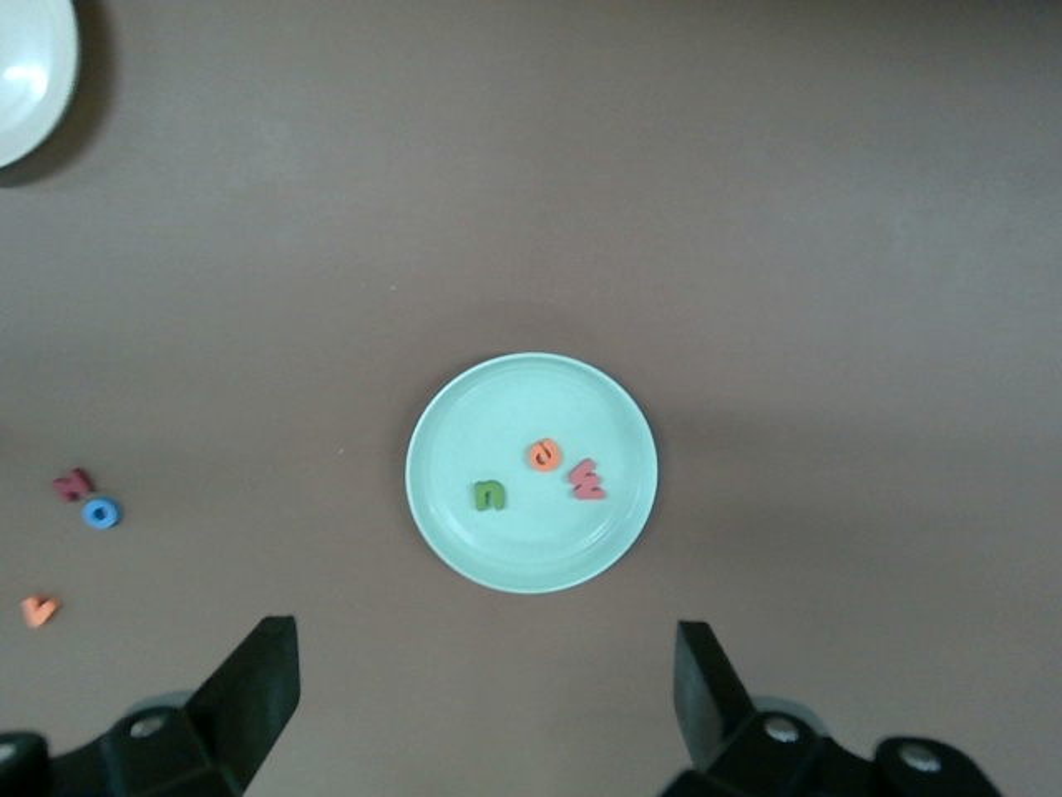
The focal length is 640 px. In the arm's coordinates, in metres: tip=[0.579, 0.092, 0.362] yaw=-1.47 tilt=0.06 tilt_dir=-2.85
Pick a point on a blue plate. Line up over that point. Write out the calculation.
Blue plate: at (551, 540)
Going straight down, the gripper lands at: (512, 399)
Gap right in the image: about 0.031 m
Gap up in the image: about -0.121 m
Image right, in the arm's axes = (cos(yaw), sin(yaw)) = (cos(-1.47), sin(-1.47)) = (0.101, -0.995)
Image up, in the arm's axes = (-sin(yaw), cos(yaw)) = (0.995, 0.101)
Move = gap right * image right + gap up * image up = 0.031 * (0.101, -0.995) + (-0.121) * (0.995, 0.101) = (-0.117, -0.043) m
Goal = tip + move = (0.579, 0.092) + (-0.117, -0.043) = (0.462, 0.049) m
Length of the move = sqrt((-0.117)^2 + (-0.043)^2) = 0.125 m
Lined up to begin with (within 0.02 m)? 0.125 >= 0.02, so no
